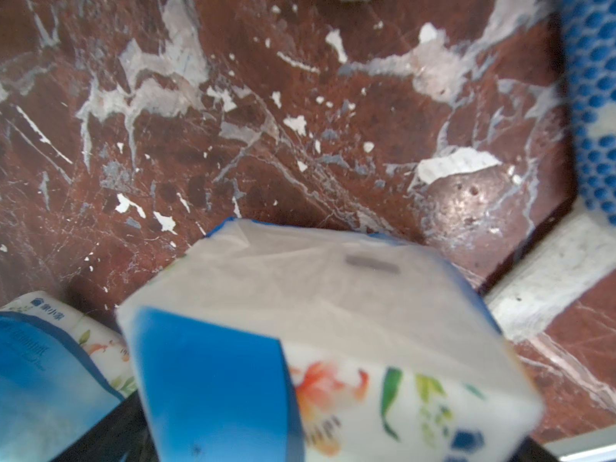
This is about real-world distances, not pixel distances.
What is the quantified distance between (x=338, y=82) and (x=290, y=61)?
0.019m

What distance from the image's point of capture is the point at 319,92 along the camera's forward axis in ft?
0.319

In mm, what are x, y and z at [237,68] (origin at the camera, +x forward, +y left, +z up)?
(99, 27, 58)

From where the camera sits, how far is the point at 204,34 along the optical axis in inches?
3.80

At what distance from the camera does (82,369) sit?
5.54 inches

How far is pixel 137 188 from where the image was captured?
0.418ft

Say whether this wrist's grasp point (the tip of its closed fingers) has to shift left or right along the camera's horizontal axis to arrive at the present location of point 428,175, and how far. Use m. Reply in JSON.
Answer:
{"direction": "right", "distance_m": 0.048}

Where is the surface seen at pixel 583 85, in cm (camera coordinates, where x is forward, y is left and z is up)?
(7.5, -7.8, 3.8)

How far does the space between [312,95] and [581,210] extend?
0.332 ft

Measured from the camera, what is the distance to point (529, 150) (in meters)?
0.093

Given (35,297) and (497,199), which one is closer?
(497,199)

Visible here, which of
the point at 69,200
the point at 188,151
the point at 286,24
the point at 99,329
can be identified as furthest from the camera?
the point at 99,329

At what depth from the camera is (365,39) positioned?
0.089 meters

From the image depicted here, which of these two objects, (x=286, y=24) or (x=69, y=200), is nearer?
(x=286, y=24)

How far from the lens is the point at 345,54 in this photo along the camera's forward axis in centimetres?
9.2

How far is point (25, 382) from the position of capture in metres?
0.125

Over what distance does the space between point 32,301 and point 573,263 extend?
0.873 ft

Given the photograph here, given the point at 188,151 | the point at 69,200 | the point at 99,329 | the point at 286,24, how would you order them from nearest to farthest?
the point at 286,24 → the point at 188,151 → the point at 69,200 → the point at 99,329

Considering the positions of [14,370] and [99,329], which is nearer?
[14,370]

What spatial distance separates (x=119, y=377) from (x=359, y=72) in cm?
19.0

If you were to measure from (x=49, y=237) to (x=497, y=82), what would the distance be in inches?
9.10

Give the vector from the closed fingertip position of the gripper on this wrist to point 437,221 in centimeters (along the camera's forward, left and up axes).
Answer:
(1.3, -5.5, 5.5)

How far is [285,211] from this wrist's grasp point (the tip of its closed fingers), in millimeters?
64

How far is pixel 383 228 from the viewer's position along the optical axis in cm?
11.3

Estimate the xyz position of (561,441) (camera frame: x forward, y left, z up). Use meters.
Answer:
(0.141, -0.135, -0.104)

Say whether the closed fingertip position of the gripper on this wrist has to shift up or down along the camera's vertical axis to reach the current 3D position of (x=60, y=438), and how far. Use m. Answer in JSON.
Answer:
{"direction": "down", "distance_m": 0.040}
